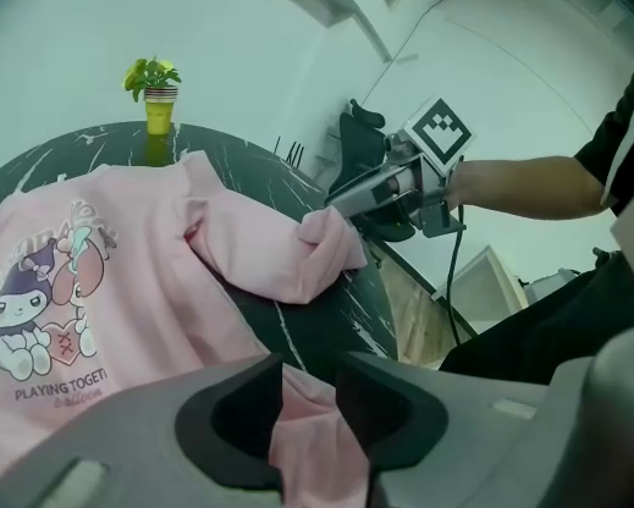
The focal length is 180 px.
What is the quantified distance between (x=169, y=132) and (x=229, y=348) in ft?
1.596

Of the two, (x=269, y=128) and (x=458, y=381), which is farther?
(x=269, y=128)

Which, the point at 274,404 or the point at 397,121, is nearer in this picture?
the point at 274,404

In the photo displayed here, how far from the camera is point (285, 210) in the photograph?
282mm

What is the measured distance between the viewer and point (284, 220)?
0.248 m

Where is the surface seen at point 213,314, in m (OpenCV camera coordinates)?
(-0.076, 0.044, 0.119)

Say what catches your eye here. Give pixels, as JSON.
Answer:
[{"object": "plant", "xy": [152, 73]}]

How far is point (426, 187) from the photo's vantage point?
181 mm

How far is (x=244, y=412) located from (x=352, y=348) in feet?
0.456

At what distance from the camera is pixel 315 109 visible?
108.0 cm

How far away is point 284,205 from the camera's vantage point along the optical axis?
0.950 feet

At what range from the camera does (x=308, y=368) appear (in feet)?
0.468

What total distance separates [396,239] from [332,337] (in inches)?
42.82

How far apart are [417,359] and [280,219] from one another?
140.1 cm

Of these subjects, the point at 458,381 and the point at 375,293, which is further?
the point at 375,293

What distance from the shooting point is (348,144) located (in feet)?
3.867

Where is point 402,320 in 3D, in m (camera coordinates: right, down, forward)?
(0.661, 0.504, 1.302)

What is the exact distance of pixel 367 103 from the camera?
4.172 ft
